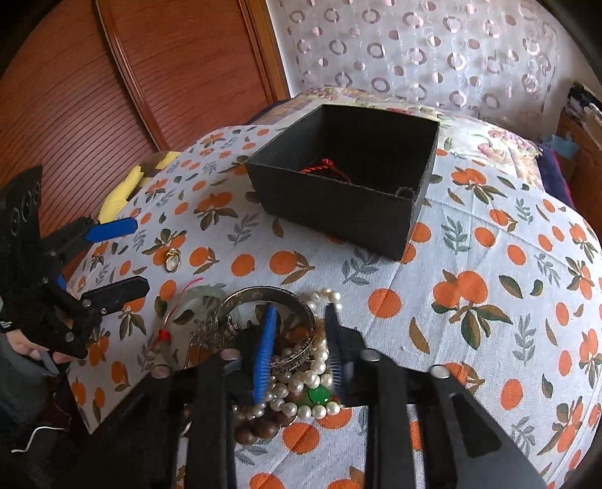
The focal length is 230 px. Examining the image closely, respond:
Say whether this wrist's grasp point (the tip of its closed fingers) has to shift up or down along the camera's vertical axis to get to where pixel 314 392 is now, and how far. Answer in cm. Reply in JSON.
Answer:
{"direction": "down", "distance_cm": 3.4}

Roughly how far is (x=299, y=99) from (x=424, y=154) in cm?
114.6

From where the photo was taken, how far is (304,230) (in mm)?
187

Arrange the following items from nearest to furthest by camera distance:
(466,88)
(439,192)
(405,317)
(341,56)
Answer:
(405,317) → (439,192) → (466,88) → (341,56)

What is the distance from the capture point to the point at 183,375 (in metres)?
0.07

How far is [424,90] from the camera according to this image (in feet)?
4.23

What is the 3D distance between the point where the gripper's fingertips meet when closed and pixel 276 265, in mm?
55

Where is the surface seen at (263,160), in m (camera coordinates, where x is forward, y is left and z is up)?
(0.178, 0.030, 0.076)

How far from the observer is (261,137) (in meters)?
0.32

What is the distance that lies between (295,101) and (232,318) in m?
1.23

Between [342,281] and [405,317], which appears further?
[342,281]

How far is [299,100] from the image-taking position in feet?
3.42

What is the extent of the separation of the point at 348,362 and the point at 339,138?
0.23 meters

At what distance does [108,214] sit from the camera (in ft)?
1.30

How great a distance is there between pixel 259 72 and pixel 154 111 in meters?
0.64

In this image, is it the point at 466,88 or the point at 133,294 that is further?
the point at 466,88

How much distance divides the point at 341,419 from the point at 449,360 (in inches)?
2.83

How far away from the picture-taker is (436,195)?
0.18 metres

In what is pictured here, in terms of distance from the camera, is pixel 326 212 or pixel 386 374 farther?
pixel 326 212

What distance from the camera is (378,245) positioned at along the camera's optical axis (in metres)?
0.15

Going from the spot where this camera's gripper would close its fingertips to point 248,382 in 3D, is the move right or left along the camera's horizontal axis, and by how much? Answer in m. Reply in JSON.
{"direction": "left", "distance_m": 0.017}

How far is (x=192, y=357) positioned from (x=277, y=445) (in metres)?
0.08

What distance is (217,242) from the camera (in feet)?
0.66

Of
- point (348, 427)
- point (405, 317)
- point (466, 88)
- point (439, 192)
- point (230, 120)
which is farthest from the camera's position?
point (466, 88)

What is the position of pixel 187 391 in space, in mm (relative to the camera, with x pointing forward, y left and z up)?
(61, 37, -46)

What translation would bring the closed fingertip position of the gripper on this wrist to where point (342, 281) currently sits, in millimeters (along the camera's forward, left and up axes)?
(24, -28, 18)

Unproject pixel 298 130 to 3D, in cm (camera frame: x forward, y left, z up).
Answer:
(19.8, 0.2, 11.7)
